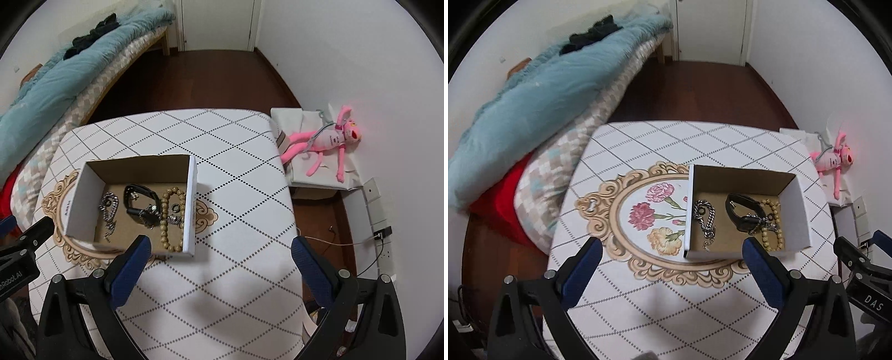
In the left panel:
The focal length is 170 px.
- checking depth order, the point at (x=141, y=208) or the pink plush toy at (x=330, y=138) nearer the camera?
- The point at (x=141, y=208) is nearer the lens.
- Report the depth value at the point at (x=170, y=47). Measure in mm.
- Depth: 1459 millimeters.
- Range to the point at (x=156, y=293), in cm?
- Depth: 18.8 centimeters.
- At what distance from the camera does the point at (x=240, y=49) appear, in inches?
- Approximately 61.4 inches.
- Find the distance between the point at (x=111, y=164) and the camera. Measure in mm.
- Its depth is about 209 millimeters.
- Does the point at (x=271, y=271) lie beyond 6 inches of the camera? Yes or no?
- Yes.
